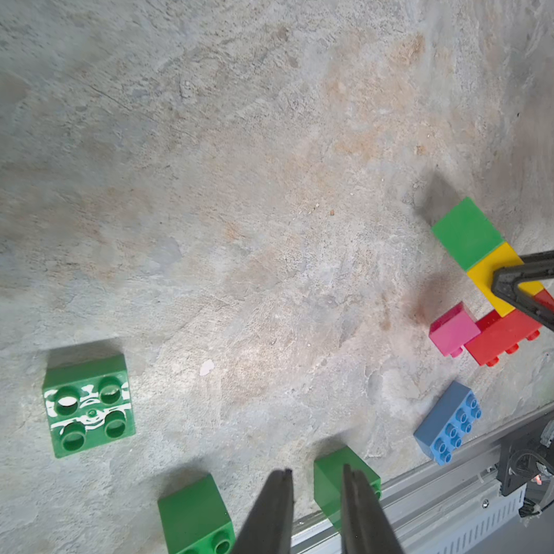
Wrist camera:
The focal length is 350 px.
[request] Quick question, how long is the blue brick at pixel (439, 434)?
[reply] 68 mm
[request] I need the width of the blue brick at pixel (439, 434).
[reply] 39 mm
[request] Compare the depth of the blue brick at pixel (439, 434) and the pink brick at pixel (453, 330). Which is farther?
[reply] The blue brick
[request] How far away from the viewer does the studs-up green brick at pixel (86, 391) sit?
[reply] 155 mm
